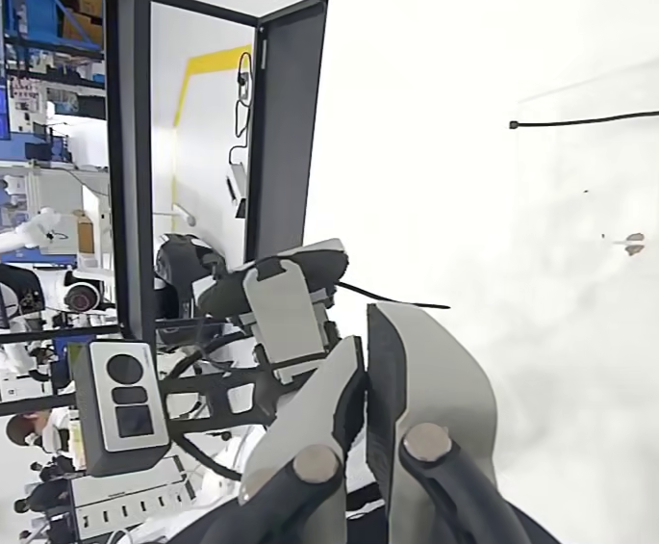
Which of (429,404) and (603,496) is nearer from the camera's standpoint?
(429,404)

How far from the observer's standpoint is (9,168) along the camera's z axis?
394.6 centimetres

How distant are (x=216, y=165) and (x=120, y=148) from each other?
1.72 m

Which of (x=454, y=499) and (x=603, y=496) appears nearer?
(x=454, y=499)

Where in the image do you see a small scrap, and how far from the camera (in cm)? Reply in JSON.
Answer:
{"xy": [630, 242], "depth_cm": 27.2}

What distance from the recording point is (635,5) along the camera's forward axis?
264 millimetres

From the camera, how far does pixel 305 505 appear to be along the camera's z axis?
7.4cm

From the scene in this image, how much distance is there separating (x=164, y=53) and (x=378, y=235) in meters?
3.60

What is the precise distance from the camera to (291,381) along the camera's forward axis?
0.635 feet

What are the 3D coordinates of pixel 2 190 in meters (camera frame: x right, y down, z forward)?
(-2.616, -0.636, 3.938)

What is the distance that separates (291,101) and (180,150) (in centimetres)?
249.0

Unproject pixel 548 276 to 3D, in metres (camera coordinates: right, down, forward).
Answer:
(0.159, 0.005, 0.324)

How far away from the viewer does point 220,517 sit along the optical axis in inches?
2.92

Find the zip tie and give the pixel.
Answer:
[412,303]

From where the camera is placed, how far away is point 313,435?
0.09 m

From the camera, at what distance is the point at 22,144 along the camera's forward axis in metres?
3.96

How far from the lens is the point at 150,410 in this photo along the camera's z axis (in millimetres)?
243

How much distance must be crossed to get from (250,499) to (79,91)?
463.1cm

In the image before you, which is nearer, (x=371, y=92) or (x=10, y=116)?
(x=371, y=92)
